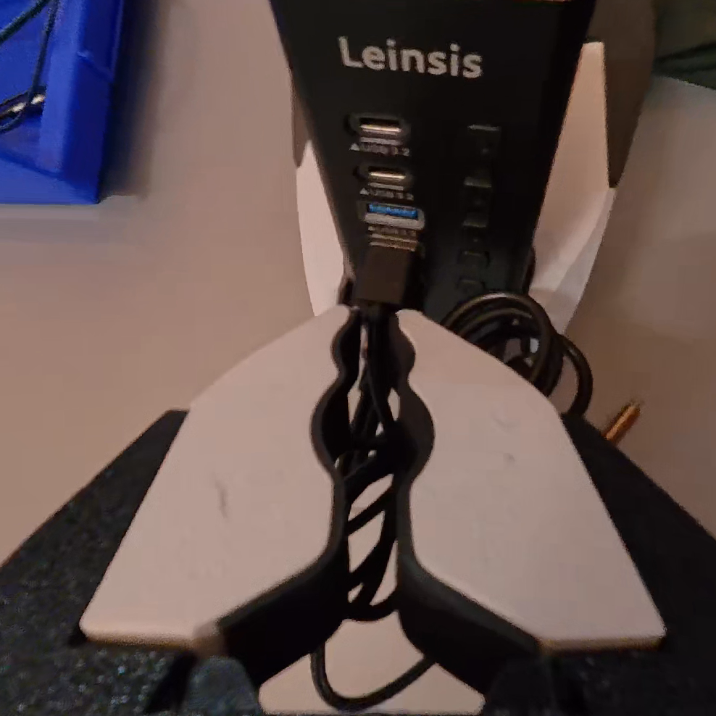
How far is pixel 596,376 from me, looking through this camera in millimetres?
Answer: 257 millimeters
Which is at less depth: pixel 69,706 or pixel 319,409?
Answer: pixel 69,706
In the actual world, pixel 69,706 is how far from pixel 596,376 in millimetres?
Answer: 243 millimeters
Say the depth of pixel 262,395. Use millimetres.
Answer: 98 millimeters
At what distance from the camera does pixel 190,9 appear in millimetres?
Answer: 331 millimeters
